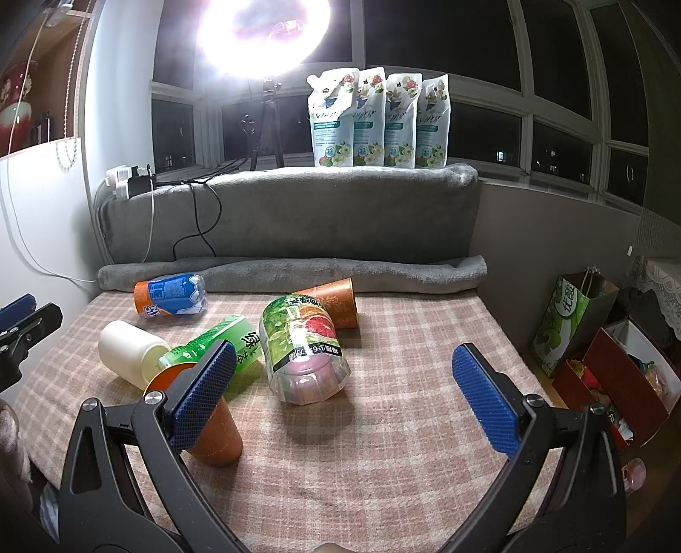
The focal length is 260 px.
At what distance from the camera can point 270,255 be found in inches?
18.60

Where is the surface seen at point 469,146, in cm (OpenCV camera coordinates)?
(63.5, -60.7, 109.2)

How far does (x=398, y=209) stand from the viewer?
43.3 centimetres

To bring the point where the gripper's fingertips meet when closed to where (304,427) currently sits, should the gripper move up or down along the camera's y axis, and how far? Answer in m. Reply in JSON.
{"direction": "down", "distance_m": 0.119}

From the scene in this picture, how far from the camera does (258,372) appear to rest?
28.7 centimetres

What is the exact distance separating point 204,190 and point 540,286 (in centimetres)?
75.3

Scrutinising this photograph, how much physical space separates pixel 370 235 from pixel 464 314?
0.685ft

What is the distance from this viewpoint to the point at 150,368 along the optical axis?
22.5cm

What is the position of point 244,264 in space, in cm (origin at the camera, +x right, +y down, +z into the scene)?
(-17.5, -0.8, 44.8)

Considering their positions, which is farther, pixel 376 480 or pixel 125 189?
pixel 125 189

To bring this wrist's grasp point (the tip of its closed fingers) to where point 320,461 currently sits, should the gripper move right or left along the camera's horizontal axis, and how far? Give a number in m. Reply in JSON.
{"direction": "left", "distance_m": 0.020}

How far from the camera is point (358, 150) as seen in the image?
510 millimetres

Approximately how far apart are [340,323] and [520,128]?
4.681 feet

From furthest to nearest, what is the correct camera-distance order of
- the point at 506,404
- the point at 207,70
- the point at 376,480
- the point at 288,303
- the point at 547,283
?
the point at 207,70
the point at 547,283
the point at 288,303
the point at 376,480
the point at 506,404

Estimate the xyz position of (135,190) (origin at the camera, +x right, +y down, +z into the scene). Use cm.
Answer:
(-44.8, -17.1, 42.2)

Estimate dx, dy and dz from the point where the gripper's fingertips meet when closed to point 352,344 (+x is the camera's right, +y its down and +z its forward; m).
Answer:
(0.012, 0.062, 0.205)

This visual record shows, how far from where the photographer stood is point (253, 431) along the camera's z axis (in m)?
0.21

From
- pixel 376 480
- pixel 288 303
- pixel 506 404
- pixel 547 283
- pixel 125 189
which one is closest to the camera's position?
pixel 506 404

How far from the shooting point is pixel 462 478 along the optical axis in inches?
6.12

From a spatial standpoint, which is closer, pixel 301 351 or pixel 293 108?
pixel 301 351

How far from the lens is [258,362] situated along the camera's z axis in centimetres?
30.4

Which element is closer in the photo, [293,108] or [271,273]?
[271,273]

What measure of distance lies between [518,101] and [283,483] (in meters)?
1.62

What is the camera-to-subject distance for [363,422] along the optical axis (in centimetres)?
22.5

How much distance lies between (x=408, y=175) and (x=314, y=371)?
13.47 inches

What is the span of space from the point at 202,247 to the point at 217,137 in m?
0.90

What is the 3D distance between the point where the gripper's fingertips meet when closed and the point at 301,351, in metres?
0.10
